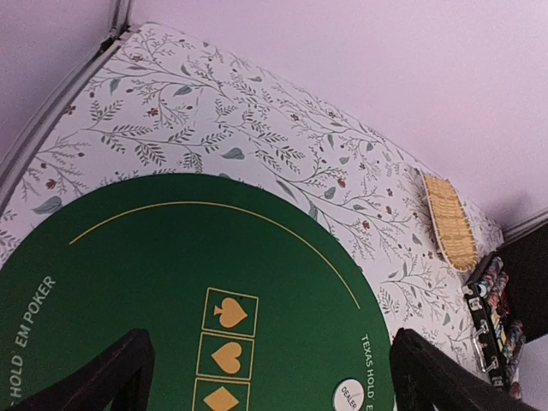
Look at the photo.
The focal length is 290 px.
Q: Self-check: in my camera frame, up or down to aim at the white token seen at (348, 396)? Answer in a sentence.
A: It has to go down to point at the white token seen at (348, 396).
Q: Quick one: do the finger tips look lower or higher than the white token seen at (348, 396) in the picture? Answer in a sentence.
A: The finger tips are higher in the picture.
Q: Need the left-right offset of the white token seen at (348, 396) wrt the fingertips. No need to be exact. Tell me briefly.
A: About 4 in right.
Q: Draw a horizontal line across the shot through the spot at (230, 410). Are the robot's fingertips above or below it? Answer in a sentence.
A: The robot's fingertips appear above the spot at (230, 410) in the shot.
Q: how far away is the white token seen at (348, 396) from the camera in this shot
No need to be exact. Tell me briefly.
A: Estimated at 11 in.
